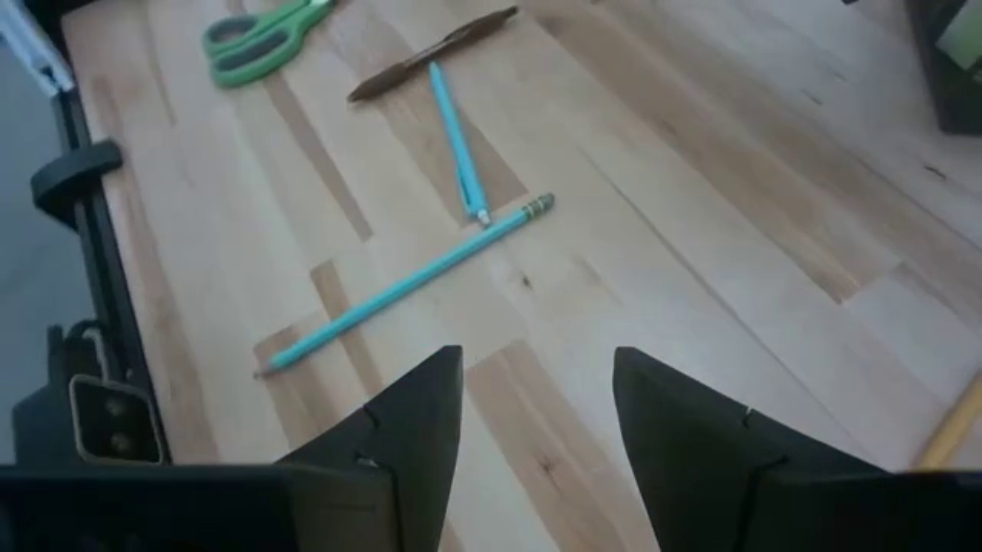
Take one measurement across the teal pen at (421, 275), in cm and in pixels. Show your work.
True size: about 18.9 cm
Edges: (256, 376), (552, 196)
Apparent size = sqrt((552 - 256)^2 + (376 - 196)^2) = 346 px
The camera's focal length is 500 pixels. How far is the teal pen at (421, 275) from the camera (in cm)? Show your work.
Depth = focal length * true size / apparent size = 500 * 18.9 / 346 = 27.3 cm
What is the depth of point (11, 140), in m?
0.369
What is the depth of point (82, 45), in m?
0.418
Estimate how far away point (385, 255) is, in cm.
28.7
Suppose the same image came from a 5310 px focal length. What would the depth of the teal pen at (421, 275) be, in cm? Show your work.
Depth = focal length * true size / apparent size = 5310 * 18.9 / 346 = 290.1 cm
